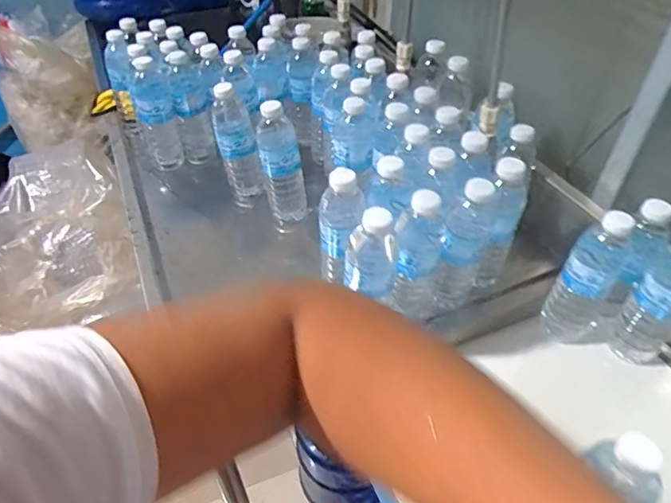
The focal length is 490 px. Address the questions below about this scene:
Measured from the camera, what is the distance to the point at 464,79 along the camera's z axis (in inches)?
31.07

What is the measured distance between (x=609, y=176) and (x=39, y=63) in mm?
1532

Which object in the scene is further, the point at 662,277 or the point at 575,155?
the point at 575,155

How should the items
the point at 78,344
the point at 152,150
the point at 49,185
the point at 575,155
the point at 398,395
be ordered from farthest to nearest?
the point at 49,185 → the point at 152,150 → the point at 575,155 → the point at 398,395 → the point at 78,344

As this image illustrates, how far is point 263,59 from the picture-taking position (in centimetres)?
87.0

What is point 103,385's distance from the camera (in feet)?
0.57

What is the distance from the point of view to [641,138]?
0.62 m

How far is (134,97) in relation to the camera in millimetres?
888

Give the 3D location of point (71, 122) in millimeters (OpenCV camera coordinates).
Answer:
(-892, -434, 1622)

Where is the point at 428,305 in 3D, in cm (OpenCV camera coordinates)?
(12.5, 7.3, 66.4)

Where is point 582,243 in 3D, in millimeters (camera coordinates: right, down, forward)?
(302, -10, 607)

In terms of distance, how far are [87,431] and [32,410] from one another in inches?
0.75

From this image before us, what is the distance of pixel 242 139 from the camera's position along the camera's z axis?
0.79 meters

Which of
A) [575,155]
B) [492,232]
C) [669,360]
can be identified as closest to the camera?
[492,232]

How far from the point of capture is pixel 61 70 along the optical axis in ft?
4.79

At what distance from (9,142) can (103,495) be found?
1.91 m

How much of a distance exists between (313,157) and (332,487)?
30.36 inches

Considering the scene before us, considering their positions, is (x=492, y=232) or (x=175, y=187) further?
(x=175, y=187)

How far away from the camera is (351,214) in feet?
1.98

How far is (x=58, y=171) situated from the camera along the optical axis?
1264mm

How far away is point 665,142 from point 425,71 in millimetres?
392

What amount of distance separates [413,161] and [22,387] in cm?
57.2

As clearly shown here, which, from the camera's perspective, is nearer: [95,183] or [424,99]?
[424,99]
